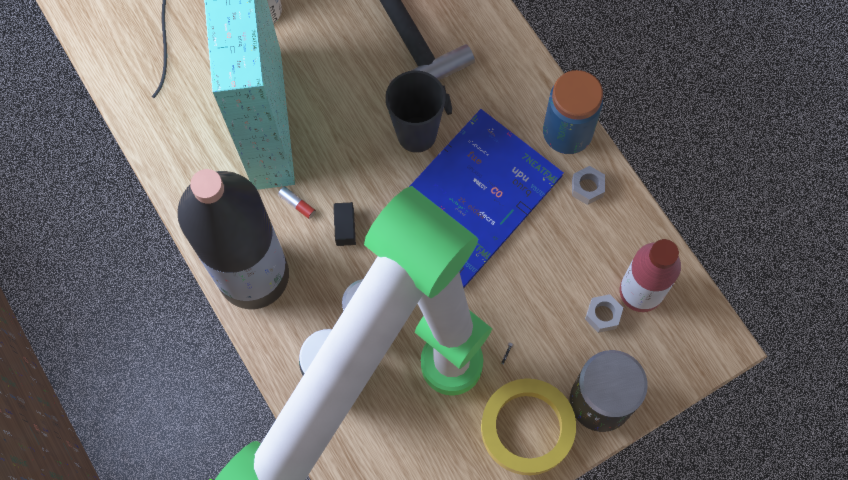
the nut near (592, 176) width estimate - 0.04 m
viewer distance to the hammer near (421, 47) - 1.51 m
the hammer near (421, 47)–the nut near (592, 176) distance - 0.27 m
